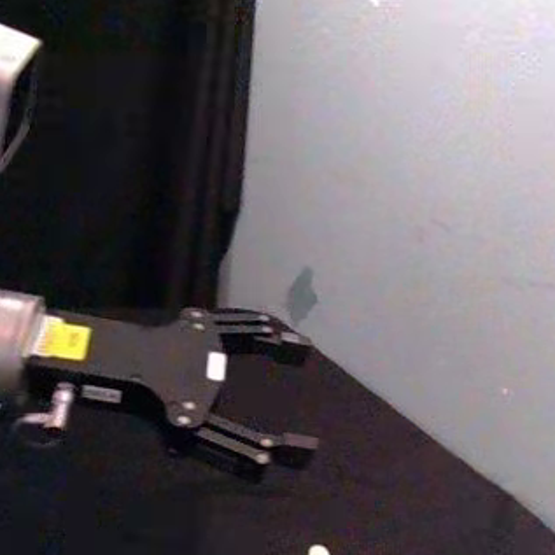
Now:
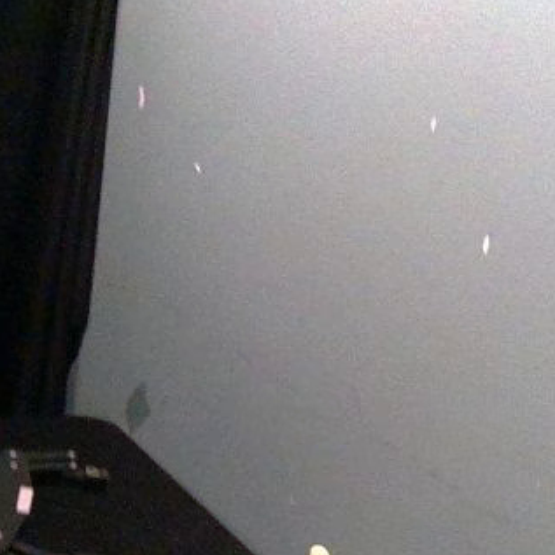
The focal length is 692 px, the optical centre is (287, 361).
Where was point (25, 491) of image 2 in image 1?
[215, 356]
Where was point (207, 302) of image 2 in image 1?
[386, 162]
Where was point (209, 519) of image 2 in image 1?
[394, 414]
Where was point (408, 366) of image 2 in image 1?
out of view
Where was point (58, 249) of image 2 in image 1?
[206, 127]
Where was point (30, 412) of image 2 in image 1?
[182, 309]
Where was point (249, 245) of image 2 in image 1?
[443, 83]
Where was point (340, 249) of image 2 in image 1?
out of view
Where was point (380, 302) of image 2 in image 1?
out of view
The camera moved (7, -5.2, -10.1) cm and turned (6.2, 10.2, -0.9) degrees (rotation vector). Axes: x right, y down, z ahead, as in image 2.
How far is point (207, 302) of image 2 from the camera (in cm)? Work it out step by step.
In image 1: (386, 162)
Lens distortion: small
Corrected for the turn = (386, 162) rotated by (-6.2, -10.2, 0.9) degrees = (264, 243)
Disparity in y = 243 - 302 = -59 px
Pixels from centre = 243 - 361 = -118 px
Depth = (focal length * move down - pixels from centre * move ahead) / disparity = (692 * (-5.2) - (-118) * (-10.1)) / (-59) = (-3598.4 - 1191.8) / (-59) = -4790.2 / (-59) = 81.2 cm
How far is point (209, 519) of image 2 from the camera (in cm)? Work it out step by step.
In image 1: (394, 414)
Lens distortion: small
Corrected for the turn = (394, 414) rotated by (-6.2, -10.2, 0.9) degrees = (269, 490)
Disparity in x = 269 - 209 = 60 px
Pixels from centre = 269 - 287 = -18 px
Depth = (focal length * move right - pixels from centre * move ahead) / disparity = (692 * 7 - (-18) * (-10.1)) / 60 = (4844 - 181.8) / 60 = 4662.2 / 60 = 77.7 cm
